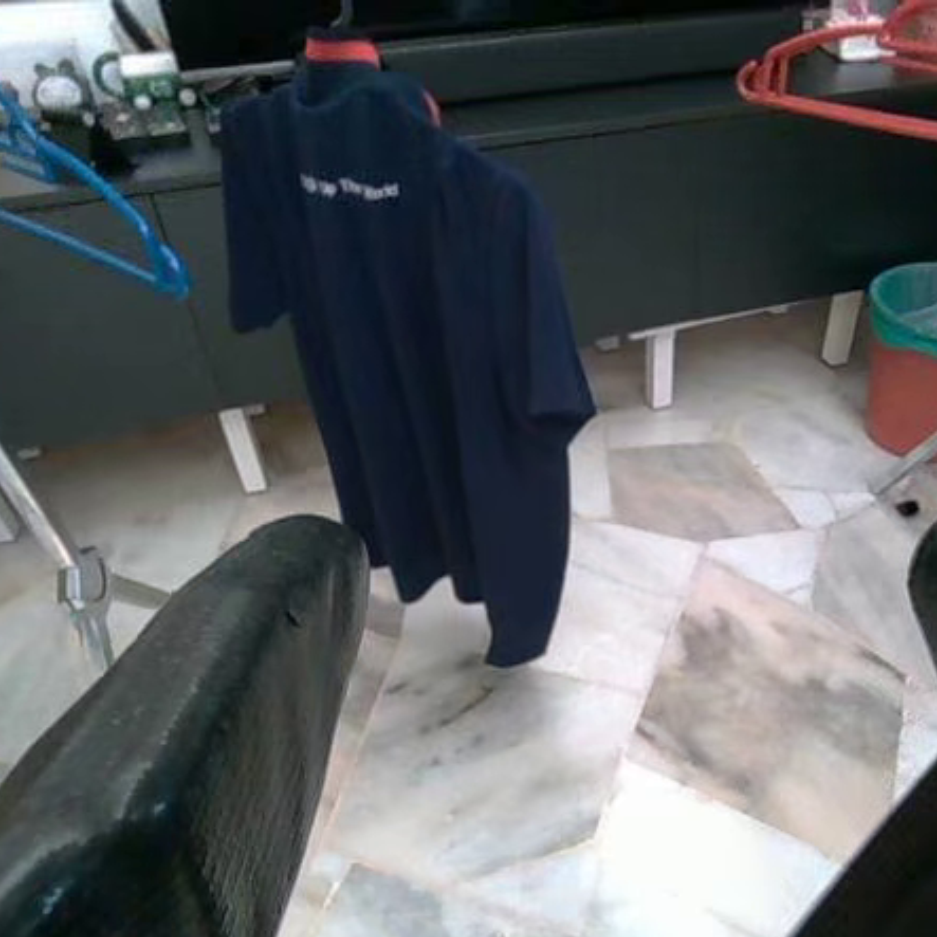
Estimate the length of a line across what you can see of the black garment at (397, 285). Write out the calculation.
Real size ≈ 49.8 cm
Edges: (286, 88), (561, 573)
Apparent size = √((561 - 286)² + (573 - 88)²) = 558 px
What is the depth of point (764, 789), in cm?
98.7
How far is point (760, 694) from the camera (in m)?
1.088
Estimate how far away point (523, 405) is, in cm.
68.3
